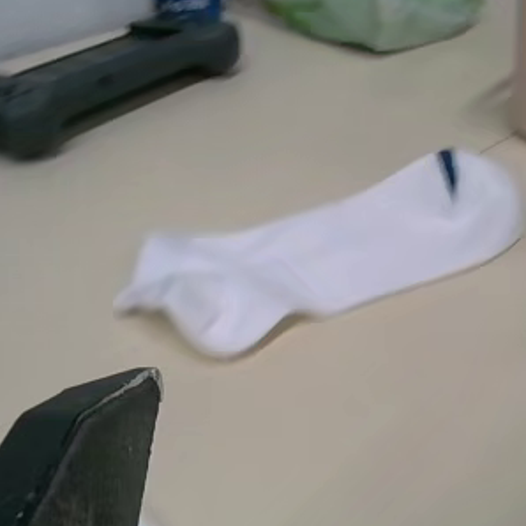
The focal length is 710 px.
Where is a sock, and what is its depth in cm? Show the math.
Pixel: (447, 212)
Edge pixels: (142, 310), (520, 200)
Apparent size = √((520 − 142)² + (310 − 200)²) = 394 px
True size ≈ 21.3 cm
Distance from the camera = focal length × true size ÷ apparent size = 710 × 21.3 ÷ 394 = 38.4 cm
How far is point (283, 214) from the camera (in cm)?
41.8
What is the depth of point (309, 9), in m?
0.675
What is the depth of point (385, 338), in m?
0.326
